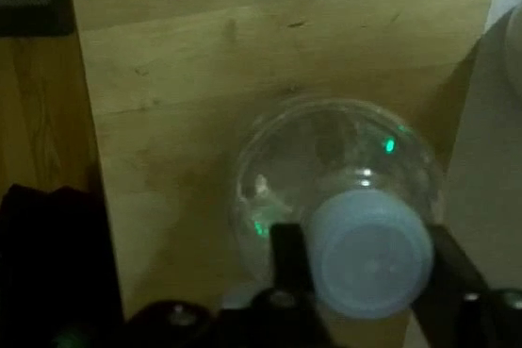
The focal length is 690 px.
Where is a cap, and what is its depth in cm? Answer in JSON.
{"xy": [368, 238], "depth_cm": 14.6}
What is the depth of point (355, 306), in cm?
15.1
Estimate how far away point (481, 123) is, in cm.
36.9
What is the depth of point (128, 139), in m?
0.391
